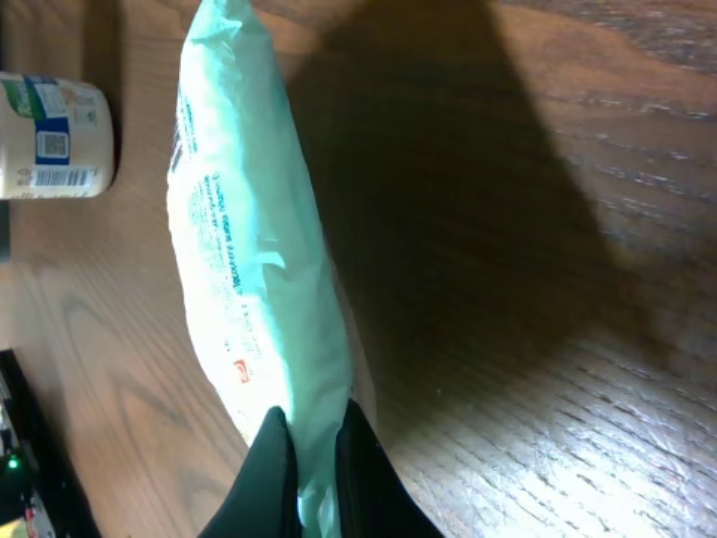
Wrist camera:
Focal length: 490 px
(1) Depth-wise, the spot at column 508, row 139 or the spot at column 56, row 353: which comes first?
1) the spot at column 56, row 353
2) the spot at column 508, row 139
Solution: 2
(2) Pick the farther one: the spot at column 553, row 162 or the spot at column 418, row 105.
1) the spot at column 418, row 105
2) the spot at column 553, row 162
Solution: 1
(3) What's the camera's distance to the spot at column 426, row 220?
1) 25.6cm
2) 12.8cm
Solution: 2
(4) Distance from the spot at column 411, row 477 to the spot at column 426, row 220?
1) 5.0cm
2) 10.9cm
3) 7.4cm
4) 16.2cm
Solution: 3
